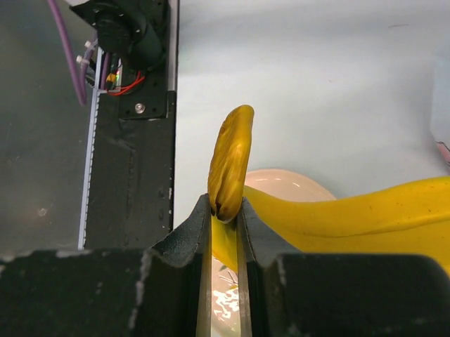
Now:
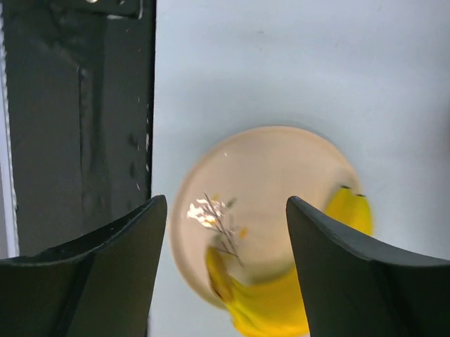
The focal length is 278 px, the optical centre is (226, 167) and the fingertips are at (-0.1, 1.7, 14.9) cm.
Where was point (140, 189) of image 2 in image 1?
[165, 227]
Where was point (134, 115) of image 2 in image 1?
[162, 175]
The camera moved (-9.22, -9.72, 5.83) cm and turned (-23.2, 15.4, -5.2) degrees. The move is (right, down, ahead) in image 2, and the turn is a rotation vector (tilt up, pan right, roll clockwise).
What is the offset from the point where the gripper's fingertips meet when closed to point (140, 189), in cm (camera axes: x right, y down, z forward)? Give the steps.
Match in image 1: (165, 227)
Lens distortion: small
With the camera's turn undone = (165, 227) rotated by (23.2, -15.4, 5.2) degrees = (78, 102)
Disparity in y = 102 − 189 = -87 px
Pixels from centre = 102 − 167 = -65 px
Depth = (focal length × move down − pixels from centre × move ahead) ÷ disparity = (278 × (-9.72) − (-65) × 5.83) ÷ (-87) = (-2702.16 − (-378.95)) ÷ (-87) = -2323.21 ÷ (-87) = 26.7 cm
Right of the camera = (x − centre x) × depth ÷ focal length = (140 − 226) × 26.7 ÷ 278 = -8.3 cm
Down from the camera = (y − centre y) × depth ÷ focal length = (189 − 167) × 26.7 ÷ 278 = 2.1 cm
Offset = (right, down, depth) − fingertips = (-8.3, 2.1, 26.7) − (-0.1, 1.7, 14.9) = (-8.2, 0.4, 11.8) cm
Between the fingers? no
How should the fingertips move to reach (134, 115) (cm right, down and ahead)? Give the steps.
Match in image 1: (162, 175)
Lens distortion: small
With the camera's turn undone = (162, 175) rotated by (23.2, -15.4, 5.2) degrees = (71, 39)
Disparity in y = 39 − 115 = -76 px
Pixels from centre = 39 − 167 = -128 px
Depth = (focal length × move down − pixels from centre × move ahead) ÷ disparity = (278 × (-9.72) − (-128) × 5.83) ÷ (-76) = (-2702.16 − (-746.24)) ÷ (-76) = -1955.92 ÷ (-76) = 25.7 cm
Right of the camera = (x − centre x) × depth ÷ focal length = (134 − 226) × 25.7 ÷ 278 = -8.5 cm
Down from the camera = (y − centre y) × depth ÷ focal length = (115 − 167) × 25.7 ÷ 278 = -4.8 cm
Offset = (right, down, depth) − fingertips = (-8.5, -4.8, 25.7) − (-0.1, 1.7, 14.9) = (-8.4, -6.5, 10.8) cm
Between the fingers? no
